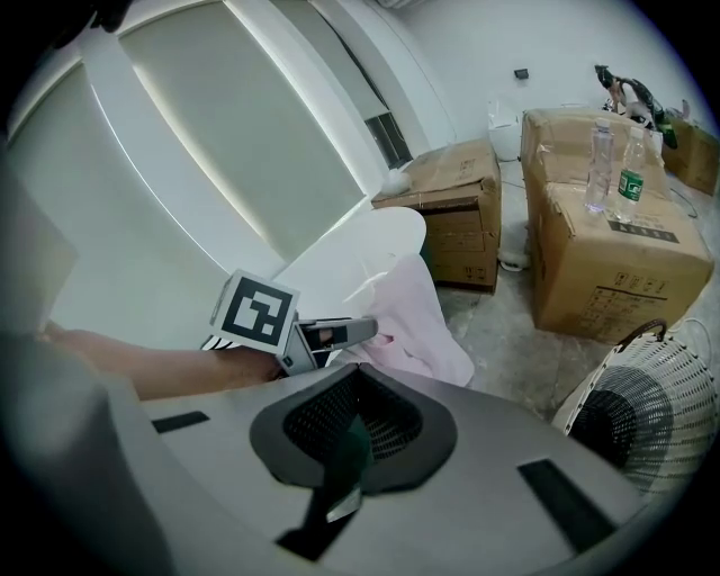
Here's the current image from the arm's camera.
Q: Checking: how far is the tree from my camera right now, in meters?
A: Tree not visible
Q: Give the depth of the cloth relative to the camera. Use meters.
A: 0.278
